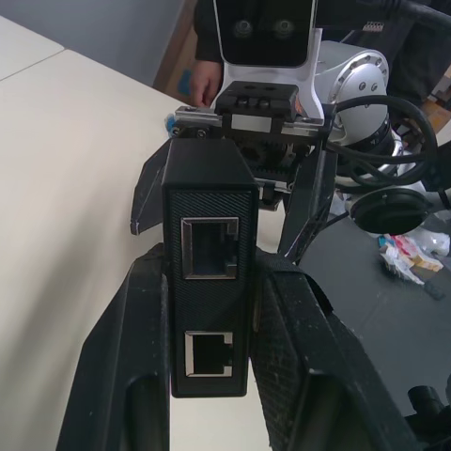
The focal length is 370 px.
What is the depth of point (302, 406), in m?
0.060
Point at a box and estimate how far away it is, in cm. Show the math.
Pixel: (209, 282)
Opposite edges: (165, 268), (251, 268)
Apparent size = 251 - 165 = 86 px
Actual size: about 1.9 cm
Depth = focal length * actual size / apparent size = 370 * 1.9 / 86 = 8.2 cm
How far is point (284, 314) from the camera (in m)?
0.066
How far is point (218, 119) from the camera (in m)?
0.170
